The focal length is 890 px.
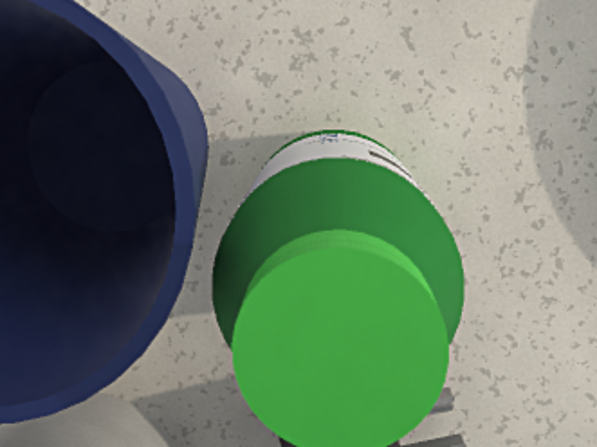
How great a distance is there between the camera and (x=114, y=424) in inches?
8.92

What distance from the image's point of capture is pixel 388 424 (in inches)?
4.96

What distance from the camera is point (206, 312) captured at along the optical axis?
243 mm

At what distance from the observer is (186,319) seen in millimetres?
244

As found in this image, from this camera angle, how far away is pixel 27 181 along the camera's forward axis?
0.230m

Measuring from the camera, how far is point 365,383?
0.410ft

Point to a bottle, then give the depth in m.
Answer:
[338,294], 0.123 m

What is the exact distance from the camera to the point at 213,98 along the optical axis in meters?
0.232

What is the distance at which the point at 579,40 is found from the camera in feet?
0.745
